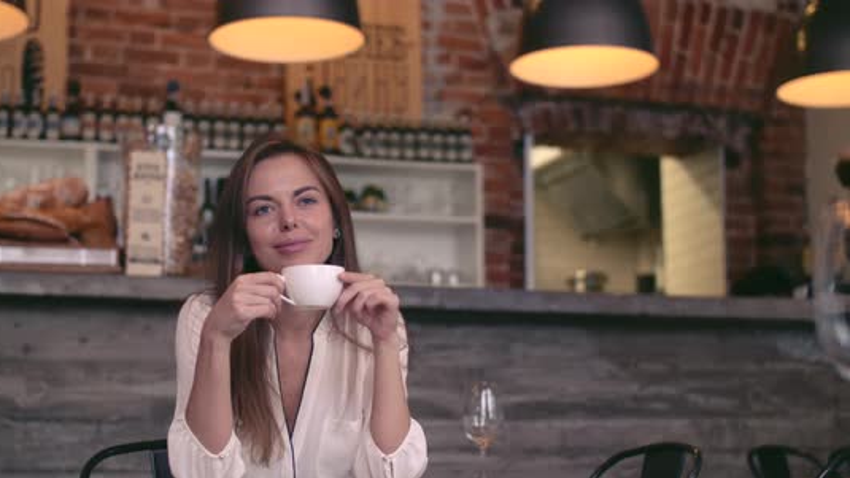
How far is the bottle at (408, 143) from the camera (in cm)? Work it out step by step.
Edges: (408, 126), (409, 160)
Physical size ≈ 15.0 cm
Apparent size = √((409 − 408)² + (160 − 126)²) = 34 px
Focal length ≈ 1060 px
Depth = focal length × physical size / apparent size = 1060 × 15.0 / 34 = 467.6 cm
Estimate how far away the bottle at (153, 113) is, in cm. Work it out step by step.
Edges: (156, 99), (149, 131)
Physical size ≈ 13.7 cm
Apparent size = √((156 − 149)² + (131 − 99)²) = 33 px
Depth = focal length × physical size / apparent size = 1060 × 13.7 / 33 = 440.1 cm
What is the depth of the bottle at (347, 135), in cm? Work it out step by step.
Edges: (347, 120), (347, 155)
Physical size ≈ 15.3 cm
Apparent size = 155 − 120 = 35 px
Depth = focal length × physical size / apparent size = 1060 × 15.3 / 35 = 463.4 cm
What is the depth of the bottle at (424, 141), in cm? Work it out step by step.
Edges: (423, 127), (424, 160)
Physical size ≈ 14.8 cm
Apparent size = √((424 − 423)² + (160 − 127)²) = 33 px
Depth = focal length × physical size / apparent size = 1060 × 14.8 / 33 = 475.4 cm
